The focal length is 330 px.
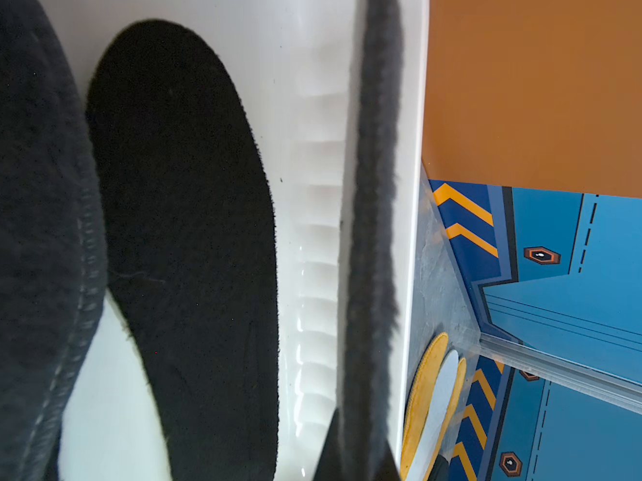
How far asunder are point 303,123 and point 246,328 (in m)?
0.105

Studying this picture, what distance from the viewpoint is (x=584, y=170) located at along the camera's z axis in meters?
0.266

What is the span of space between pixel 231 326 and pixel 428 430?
425 mm

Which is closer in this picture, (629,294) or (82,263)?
(82,263)

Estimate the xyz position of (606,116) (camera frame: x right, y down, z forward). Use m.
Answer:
(0.213, -0.087, 0.219)

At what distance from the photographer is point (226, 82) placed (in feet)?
0.463

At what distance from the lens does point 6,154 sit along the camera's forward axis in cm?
9.2

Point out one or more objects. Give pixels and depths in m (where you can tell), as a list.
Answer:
- dark grey insole (373, 205)
- black insole (189, 255): 0.139 m

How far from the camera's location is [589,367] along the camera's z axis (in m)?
0.638

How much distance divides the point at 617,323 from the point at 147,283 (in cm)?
61.6

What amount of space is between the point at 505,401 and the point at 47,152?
0.892 meters

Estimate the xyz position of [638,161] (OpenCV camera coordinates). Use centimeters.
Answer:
(25.5, -6.0, 23.4)

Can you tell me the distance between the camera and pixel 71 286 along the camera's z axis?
10.5cm

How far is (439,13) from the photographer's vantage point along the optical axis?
8.82 inches

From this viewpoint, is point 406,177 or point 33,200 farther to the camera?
point 406,177

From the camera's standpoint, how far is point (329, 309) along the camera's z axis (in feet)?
0.666

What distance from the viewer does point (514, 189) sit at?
1.078 ft
